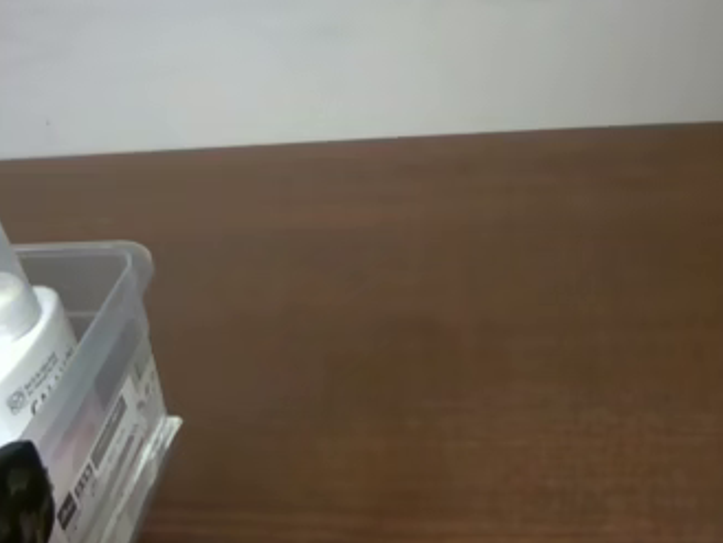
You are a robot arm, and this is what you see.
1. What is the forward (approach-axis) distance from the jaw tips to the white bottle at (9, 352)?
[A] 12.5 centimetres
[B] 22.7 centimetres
A
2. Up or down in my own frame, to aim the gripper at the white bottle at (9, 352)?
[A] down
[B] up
A
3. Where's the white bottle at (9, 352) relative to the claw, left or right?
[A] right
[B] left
B
